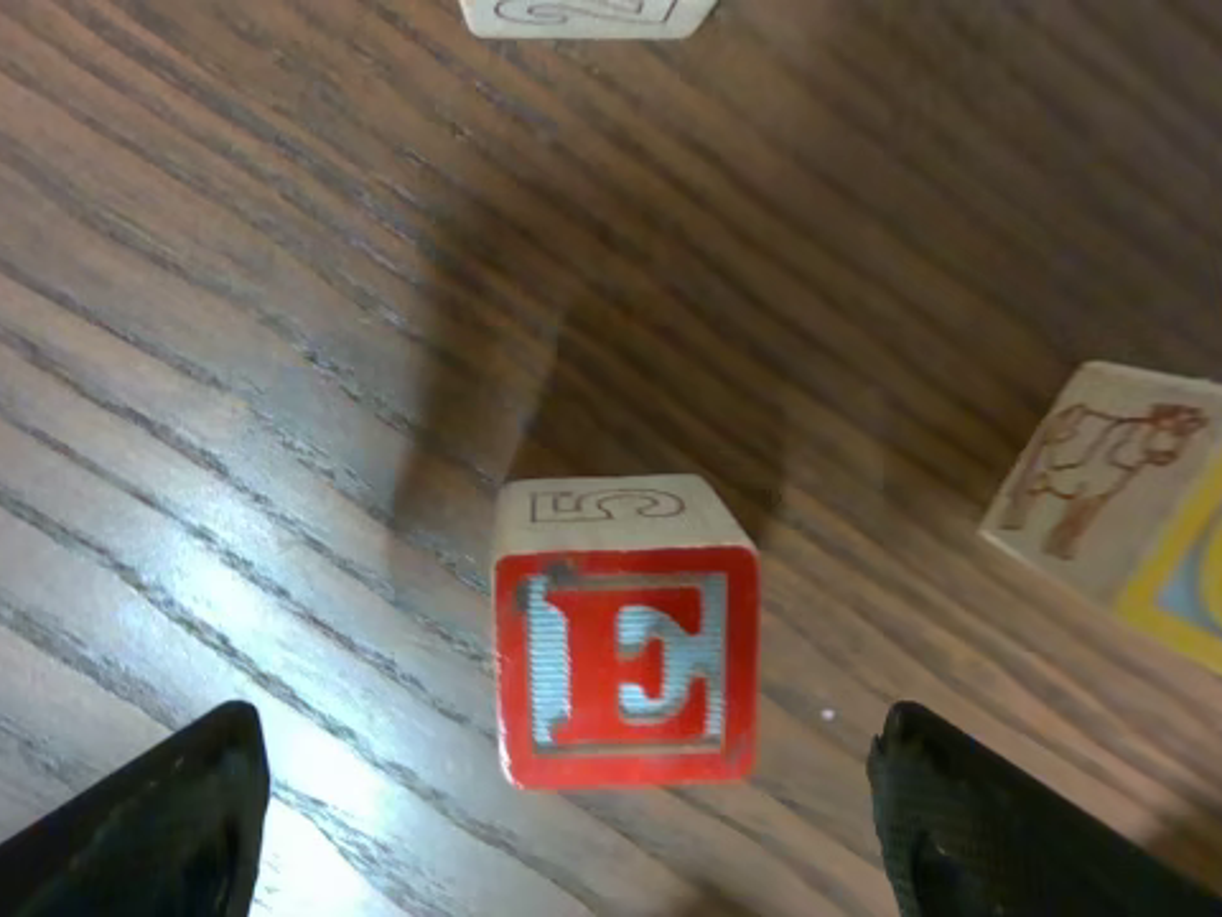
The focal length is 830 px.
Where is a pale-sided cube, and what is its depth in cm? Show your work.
Pixel: (627, 602)
Edge pixels: (498, 635), (758, 628)
Apparent size = √((758 - 498)² + (635 - 628)²) = 260 px
True size ≈ 2.9 cm
Depth = focal length × true size / apparent size = 830 × 2.9 / 260 = 9.3 cm
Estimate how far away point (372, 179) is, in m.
0.110
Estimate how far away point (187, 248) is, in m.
0.111
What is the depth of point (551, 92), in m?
0.108
